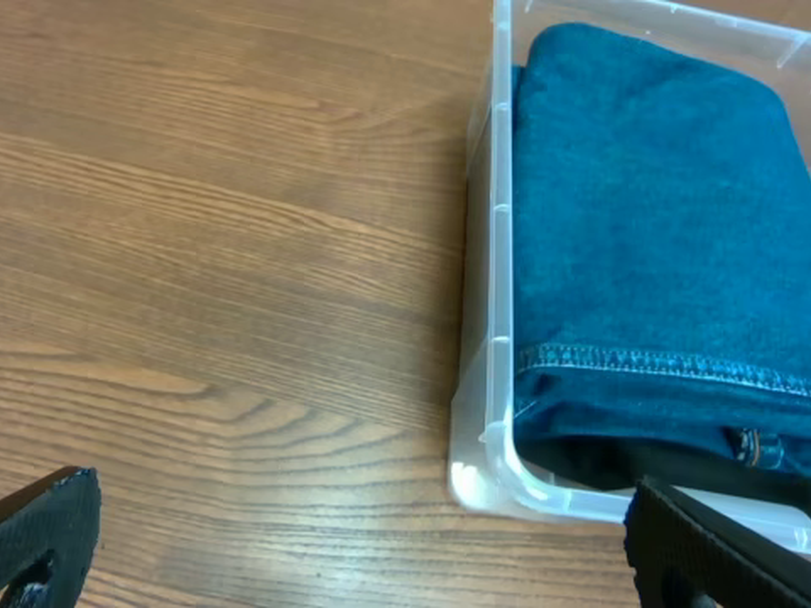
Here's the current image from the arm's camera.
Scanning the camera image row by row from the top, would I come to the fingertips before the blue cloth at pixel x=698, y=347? no
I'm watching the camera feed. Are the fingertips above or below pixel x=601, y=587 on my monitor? above
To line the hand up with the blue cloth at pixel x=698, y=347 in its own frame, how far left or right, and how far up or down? 0.175 m to the right and 0.071 m down
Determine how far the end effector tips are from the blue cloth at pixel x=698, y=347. ~0.256 m
